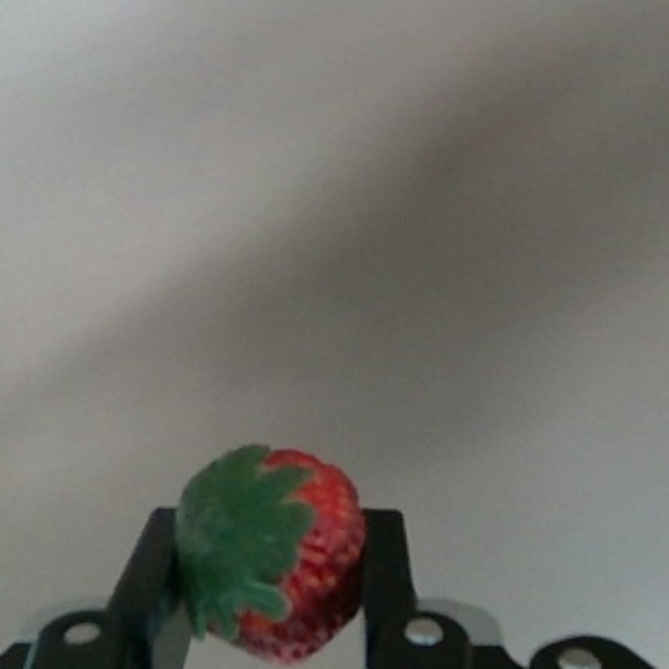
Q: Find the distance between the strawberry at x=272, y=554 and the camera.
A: roughly 136 mm
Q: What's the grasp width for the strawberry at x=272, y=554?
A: roughly 30 mm
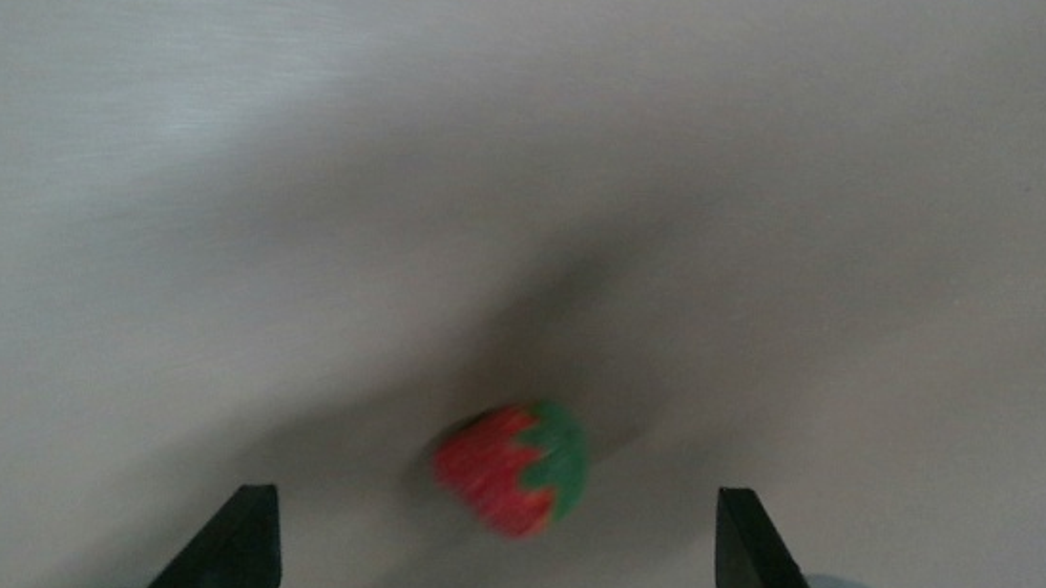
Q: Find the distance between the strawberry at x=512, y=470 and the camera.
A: roughly 171 mm
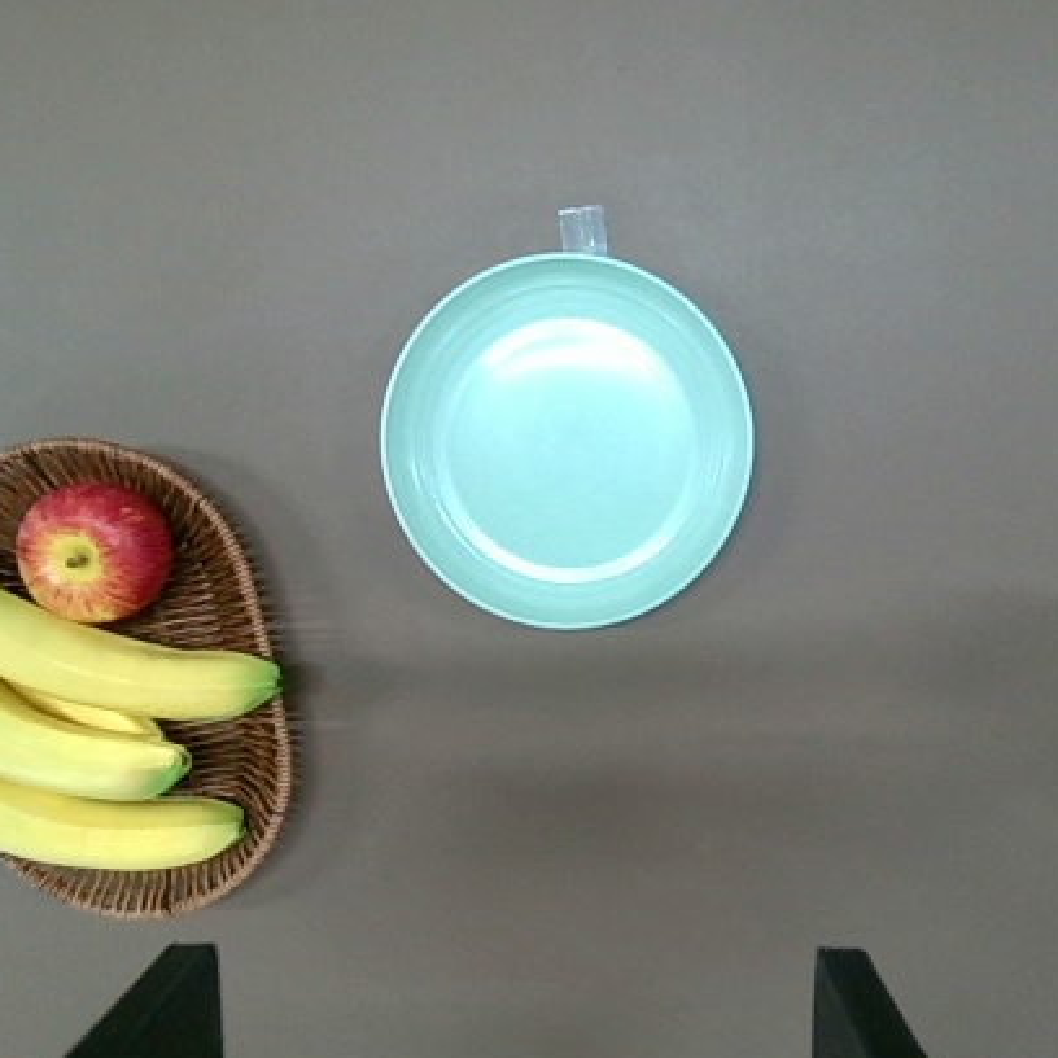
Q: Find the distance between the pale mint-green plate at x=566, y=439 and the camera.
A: roughly 549 mm
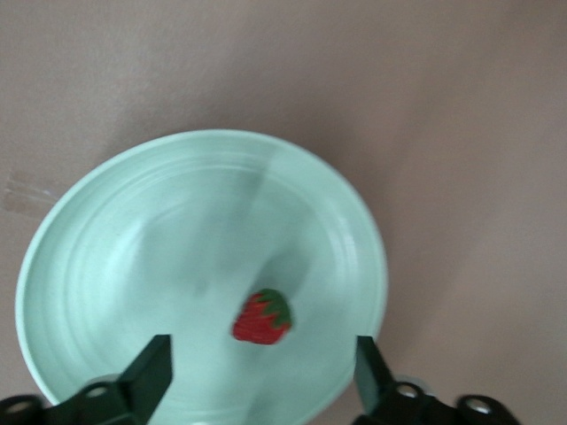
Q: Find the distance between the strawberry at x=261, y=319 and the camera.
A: roughly 194 mm
